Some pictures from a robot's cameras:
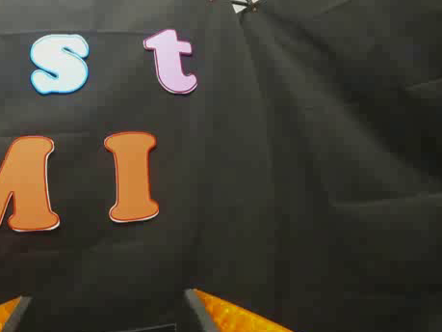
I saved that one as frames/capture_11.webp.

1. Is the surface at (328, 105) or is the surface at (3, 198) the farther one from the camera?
The surface at (328, 105).
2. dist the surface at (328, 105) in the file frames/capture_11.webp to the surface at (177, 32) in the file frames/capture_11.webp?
0.669 metres.
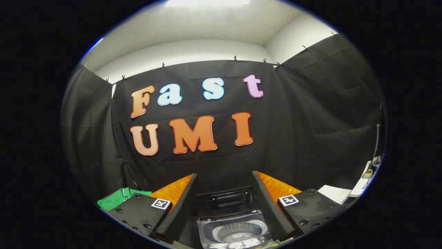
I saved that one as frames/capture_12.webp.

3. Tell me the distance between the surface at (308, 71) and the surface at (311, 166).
1.102 metres.
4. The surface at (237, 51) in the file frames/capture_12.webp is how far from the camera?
1.365 metres.
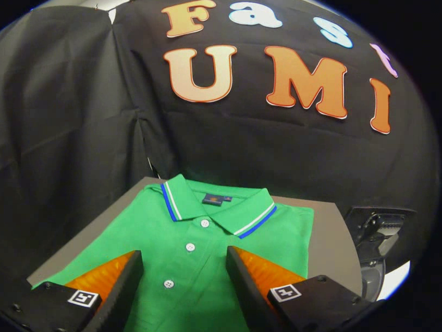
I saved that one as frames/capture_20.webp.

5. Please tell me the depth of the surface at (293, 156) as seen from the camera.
0.820 metres.
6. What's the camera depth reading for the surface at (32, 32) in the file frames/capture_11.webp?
0.878 metres.
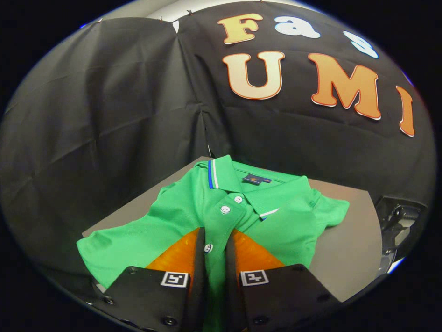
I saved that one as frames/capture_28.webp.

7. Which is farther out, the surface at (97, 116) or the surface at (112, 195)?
The surface at (112, 195).
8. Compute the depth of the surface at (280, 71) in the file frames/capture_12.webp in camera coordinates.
1.131 metres.
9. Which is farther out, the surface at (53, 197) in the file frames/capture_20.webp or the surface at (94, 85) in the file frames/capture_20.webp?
The surface at (94, 85) in the file frames/capture_20.webp.
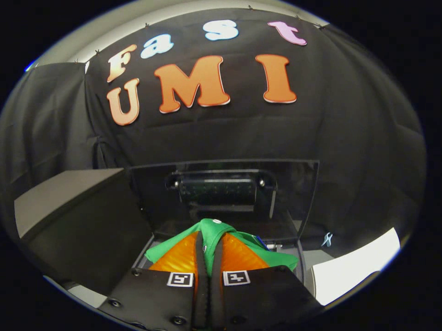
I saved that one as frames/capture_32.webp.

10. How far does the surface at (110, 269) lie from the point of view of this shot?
0.208 metres.
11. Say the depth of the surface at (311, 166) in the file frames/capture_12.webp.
0.820 metres.
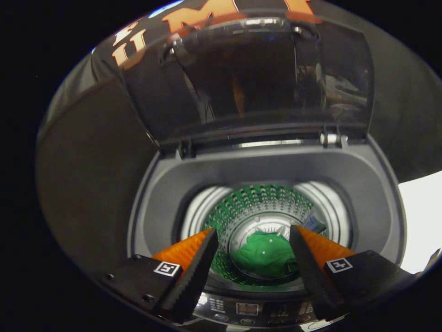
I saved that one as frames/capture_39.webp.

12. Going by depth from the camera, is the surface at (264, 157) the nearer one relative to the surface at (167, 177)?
Yes.
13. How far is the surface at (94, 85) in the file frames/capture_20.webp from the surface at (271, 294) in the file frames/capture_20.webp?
0.954 metres.
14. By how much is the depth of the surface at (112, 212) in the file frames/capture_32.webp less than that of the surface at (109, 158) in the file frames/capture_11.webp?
0.679 metres.
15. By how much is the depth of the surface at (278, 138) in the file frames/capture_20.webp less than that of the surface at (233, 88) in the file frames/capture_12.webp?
0.220 metres.
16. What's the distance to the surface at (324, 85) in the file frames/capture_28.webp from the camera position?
0.499 metres.
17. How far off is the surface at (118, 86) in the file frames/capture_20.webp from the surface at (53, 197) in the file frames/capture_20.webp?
0.707 metres.
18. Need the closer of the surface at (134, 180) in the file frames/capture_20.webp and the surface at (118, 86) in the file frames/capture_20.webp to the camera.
The surface at (118, 86) in the file frames/capture_20.webp.
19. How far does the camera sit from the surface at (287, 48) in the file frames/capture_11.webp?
1.236 metres.
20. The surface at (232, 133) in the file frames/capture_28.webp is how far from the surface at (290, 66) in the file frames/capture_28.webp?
0.614 metres.
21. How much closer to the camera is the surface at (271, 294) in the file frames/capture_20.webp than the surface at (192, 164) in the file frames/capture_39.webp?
0.195 metres.
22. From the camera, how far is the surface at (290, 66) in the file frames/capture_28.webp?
0.541 metres.
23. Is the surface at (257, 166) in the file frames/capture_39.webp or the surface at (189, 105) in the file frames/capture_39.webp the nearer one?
The surface at (257, 166) in the file frames/capture_39.webp.
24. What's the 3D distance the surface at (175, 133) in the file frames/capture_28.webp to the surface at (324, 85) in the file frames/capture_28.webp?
0.875 metres.
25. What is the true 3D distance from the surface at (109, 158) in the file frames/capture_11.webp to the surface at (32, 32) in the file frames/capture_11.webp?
0.601 metres.
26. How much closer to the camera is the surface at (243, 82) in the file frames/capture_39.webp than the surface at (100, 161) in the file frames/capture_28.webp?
0.319 metres.
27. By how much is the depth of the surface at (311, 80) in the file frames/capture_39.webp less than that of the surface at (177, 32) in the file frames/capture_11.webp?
0.991 metres.
